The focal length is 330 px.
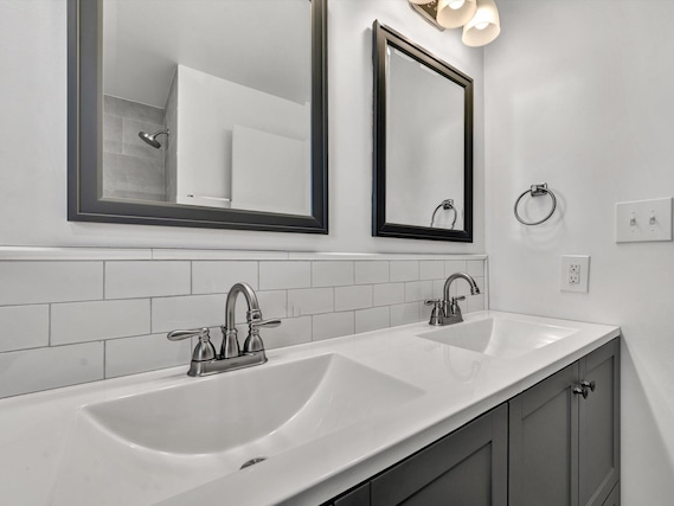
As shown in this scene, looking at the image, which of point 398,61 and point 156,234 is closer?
point 156,234

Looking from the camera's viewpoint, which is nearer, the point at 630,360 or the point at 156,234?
the point at 156,234

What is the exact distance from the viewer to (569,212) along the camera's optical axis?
1.24m

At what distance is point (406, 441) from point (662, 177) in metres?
1.22

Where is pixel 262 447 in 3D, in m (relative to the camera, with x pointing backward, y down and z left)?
(-0.67, 0.39, 0.15)

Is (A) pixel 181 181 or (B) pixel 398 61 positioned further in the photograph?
(B) pixel 398 61

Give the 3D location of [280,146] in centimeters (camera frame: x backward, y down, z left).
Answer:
(-96, -31, 16)

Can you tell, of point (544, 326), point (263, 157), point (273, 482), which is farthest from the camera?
point (544, 326)

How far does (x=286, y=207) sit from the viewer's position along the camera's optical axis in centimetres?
95

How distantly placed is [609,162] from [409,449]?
4.12 ft

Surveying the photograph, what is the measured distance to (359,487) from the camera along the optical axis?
0.40m

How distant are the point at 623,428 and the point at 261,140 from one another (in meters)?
1.51

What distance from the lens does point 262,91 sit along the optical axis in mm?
933

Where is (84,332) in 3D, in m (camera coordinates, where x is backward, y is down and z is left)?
(-0.66, 0.15, 0.49)

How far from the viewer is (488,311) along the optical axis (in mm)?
1485

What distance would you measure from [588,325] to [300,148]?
1.16 m

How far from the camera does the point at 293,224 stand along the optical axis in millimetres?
940

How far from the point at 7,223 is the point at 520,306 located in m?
1.61

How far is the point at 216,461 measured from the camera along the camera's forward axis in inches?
24.4

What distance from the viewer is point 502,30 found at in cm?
147

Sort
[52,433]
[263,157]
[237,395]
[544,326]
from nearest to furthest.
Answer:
[52,433] < [237,395] < [263,157] < [544,326]

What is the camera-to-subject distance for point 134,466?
0.52 meters

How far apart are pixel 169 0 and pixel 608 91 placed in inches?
55.1
